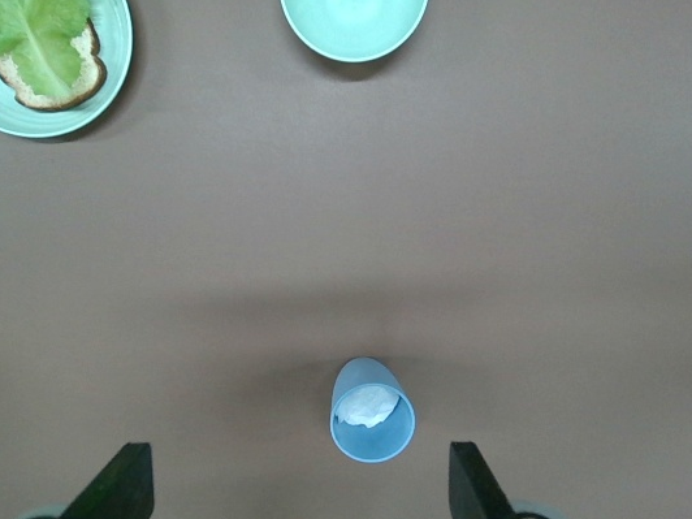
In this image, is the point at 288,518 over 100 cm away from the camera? nope
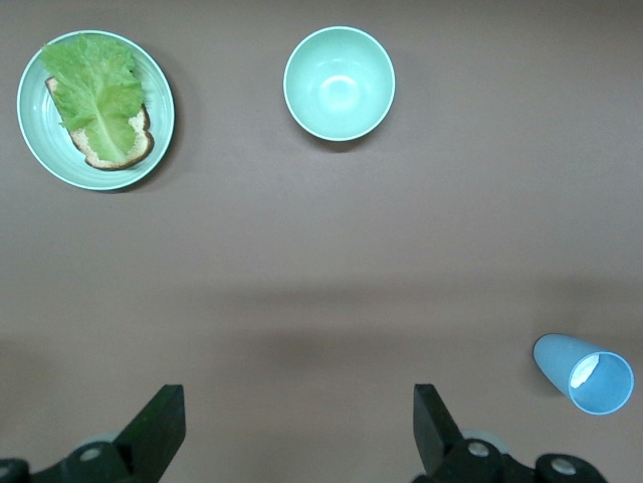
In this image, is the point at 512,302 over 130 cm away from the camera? nope
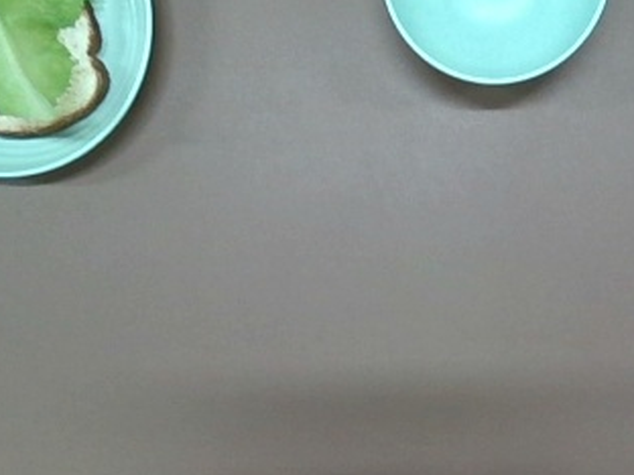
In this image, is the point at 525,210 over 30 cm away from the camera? yep
